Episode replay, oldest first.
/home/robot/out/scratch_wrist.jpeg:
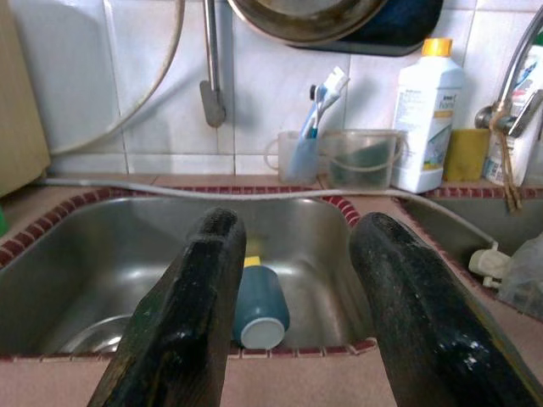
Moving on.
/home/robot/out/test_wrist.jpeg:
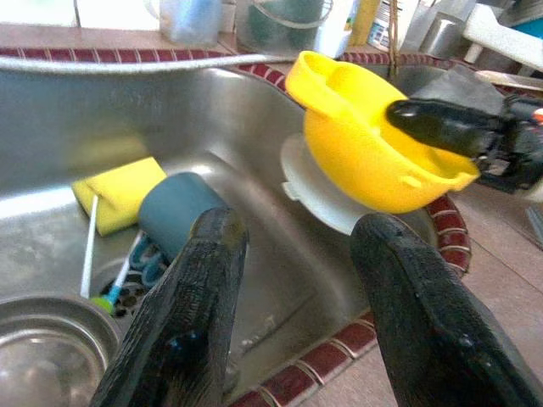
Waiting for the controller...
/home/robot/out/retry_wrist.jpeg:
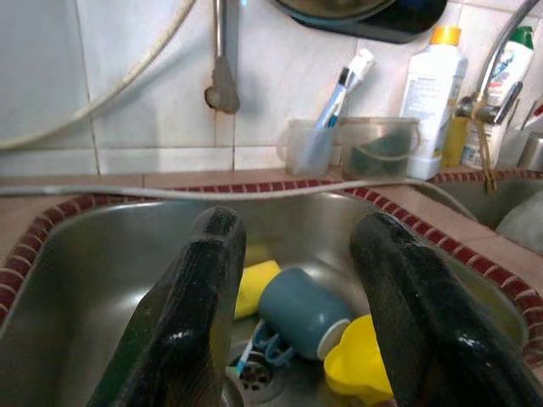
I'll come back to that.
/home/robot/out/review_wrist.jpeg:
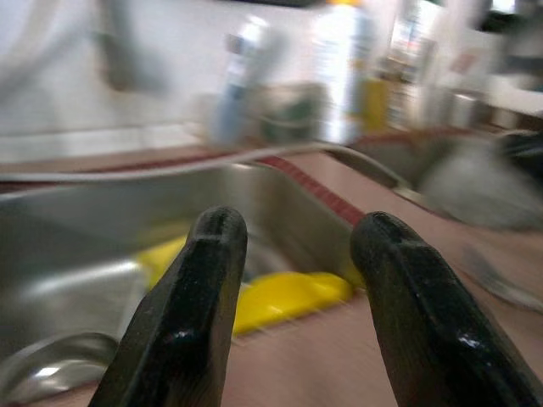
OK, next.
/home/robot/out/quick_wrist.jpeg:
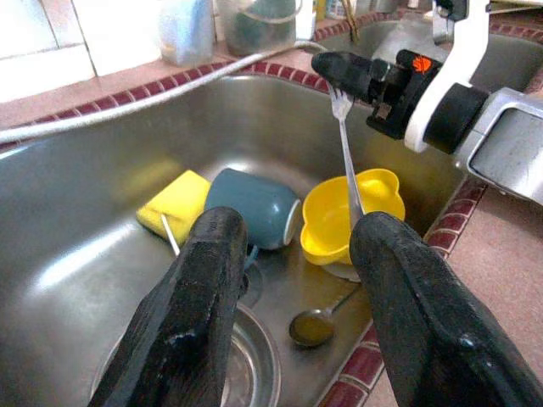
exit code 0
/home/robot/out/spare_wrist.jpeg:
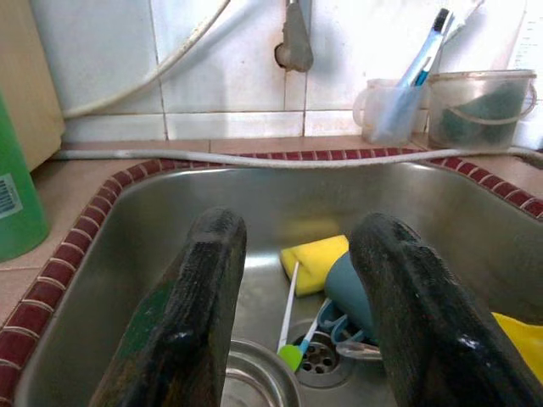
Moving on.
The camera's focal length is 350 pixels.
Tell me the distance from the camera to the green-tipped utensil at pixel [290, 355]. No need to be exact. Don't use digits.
thirty-four centimetres
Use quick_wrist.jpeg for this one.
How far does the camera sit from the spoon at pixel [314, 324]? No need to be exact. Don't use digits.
thirty-three centimetres
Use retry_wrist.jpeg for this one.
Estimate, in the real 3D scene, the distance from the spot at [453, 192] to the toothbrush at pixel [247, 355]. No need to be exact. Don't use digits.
forty-five centimetres
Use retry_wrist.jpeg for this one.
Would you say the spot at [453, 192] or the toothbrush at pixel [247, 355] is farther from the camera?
the spot at [453, 192]
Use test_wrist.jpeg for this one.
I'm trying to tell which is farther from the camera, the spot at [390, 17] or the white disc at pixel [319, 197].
the spot at [390, 17]
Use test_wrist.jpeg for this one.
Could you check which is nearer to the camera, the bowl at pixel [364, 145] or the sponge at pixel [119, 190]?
the bowl
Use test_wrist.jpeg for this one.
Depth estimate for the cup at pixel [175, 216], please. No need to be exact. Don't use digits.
thirty-two centimetres
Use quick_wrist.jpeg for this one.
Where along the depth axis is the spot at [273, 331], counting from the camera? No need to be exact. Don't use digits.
thirty-three centimetres
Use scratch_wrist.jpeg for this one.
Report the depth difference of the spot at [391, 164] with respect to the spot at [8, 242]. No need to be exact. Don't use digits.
fourteen centimetres
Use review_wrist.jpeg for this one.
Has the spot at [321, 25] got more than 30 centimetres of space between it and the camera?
yes
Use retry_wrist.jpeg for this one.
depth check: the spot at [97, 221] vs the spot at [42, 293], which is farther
the spot at [97, 221]
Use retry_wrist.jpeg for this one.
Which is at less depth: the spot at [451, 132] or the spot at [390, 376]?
the spot at [390, 376]
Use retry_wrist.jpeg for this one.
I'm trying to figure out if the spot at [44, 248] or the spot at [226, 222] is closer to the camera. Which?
the spot at [226, 222]
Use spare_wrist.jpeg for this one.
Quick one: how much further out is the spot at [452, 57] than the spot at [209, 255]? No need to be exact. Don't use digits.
forty centimetres
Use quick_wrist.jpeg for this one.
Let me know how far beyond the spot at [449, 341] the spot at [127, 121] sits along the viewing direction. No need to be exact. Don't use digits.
twenty-nine centimetres
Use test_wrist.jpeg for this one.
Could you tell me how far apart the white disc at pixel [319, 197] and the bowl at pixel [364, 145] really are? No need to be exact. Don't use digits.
five centimetres
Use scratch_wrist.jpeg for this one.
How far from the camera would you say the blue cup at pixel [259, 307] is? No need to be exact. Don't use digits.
forty-three centimetres
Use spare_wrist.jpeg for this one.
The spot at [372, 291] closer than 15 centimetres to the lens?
yes
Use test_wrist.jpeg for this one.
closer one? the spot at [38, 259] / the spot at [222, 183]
the spot at [38, 259]
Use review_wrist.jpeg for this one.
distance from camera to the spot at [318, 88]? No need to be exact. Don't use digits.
fifty-three centimetres
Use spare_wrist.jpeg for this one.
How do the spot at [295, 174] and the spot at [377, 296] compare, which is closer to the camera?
the spot at [377, 296]
